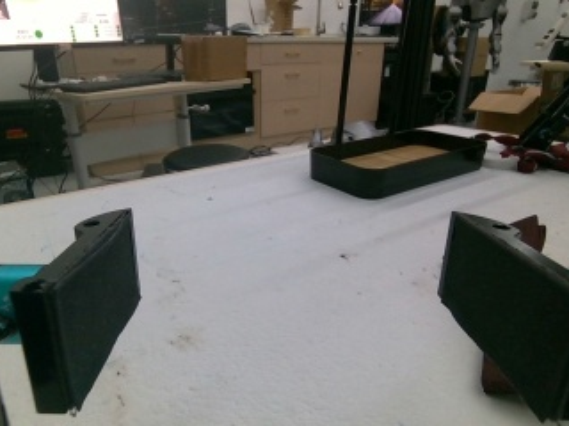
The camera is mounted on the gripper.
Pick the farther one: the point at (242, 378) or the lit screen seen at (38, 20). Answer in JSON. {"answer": "lit screen seen at (38, 20)"}
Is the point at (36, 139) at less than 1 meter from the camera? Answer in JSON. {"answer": false}
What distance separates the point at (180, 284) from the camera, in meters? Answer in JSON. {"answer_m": 0.236}
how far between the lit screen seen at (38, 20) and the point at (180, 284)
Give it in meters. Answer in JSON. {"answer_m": 1.577}
